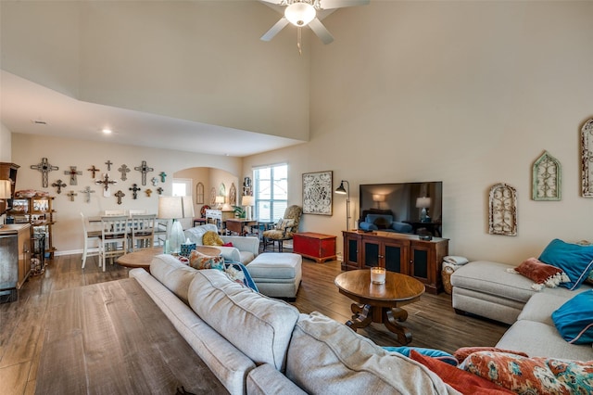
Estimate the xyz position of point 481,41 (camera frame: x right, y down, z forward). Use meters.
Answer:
(2.48, -2.10, 3.58)

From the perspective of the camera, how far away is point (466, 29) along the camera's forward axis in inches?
146

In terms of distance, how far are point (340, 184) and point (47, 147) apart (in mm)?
6297

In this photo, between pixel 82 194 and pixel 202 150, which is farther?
pixel 202 150

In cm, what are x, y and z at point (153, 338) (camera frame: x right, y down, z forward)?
(-59, 58, 110)

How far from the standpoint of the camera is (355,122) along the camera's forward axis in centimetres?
517

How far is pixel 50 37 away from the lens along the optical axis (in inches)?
127

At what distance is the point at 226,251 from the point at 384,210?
2627 millimetres

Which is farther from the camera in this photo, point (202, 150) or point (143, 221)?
point (202, 150)

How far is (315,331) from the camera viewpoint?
0.89 meters

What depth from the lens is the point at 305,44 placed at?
6.11m

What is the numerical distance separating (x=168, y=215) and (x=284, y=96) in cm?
394

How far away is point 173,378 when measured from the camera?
2.81 ft

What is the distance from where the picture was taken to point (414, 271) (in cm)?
378

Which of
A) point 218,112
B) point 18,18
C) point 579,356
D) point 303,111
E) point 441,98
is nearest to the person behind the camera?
point 579,356

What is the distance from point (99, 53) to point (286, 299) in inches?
165

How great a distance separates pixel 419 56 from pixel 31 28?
16.8ft

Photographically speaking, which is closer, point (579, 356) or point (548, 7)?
point (579, 356)

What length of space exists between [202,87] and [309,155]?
2.67 m

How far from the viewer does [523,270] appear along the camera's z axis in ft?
9.16

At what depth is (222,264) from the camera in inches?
79.5

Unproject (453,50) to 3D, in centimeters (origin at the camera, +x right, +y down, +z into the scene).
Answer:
(227, -212, 386)

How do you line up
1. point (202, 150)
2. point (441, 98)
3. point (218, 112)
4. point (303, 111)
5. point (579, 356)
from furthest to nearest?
point (202, 150), point (303, 111), point (218, 112), point (441, 98), point (579, 356)
